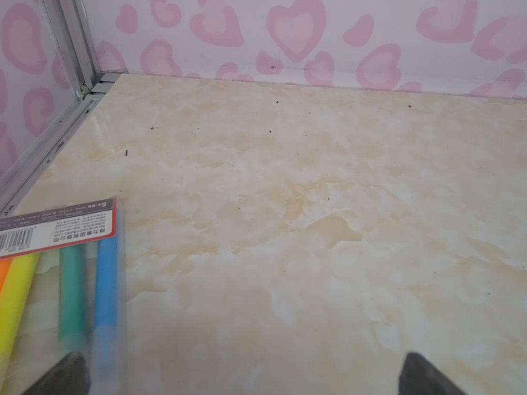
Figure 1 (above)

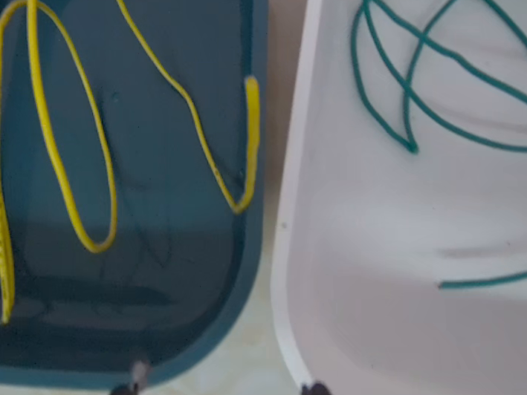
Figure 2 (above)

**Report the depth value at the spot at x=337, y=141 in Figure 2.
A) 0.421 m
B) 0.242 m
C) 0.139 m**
B)

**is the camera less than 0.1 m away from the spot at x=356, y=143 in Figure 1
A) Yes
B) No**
B)

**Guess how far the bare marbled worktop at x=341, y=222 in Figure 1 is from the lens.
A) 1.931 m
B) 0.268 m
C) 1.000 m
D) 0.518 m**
B)

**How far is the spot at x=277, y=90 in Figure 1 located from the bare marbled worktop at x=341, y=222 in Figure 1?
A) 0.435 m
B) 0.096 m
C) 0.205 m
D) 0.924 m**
C)

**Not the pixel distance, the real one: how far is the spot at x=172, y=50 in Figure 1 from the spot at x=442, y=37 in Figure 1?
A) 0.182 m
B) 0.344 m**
B)

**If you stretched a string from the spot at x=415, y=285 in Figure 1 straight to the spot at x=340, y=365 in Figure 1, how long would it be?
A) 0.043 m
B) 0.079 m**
B)

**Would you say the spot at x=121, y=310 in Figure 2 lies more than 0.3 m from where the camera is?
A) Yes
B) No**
B)

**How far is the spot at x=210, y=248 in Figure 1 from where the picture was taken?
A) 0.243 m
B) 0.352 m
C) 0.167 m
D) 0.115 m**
A)

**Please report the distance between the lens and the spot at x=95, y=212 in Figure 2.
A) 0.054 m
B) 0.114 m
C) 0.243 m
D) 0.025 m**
C)

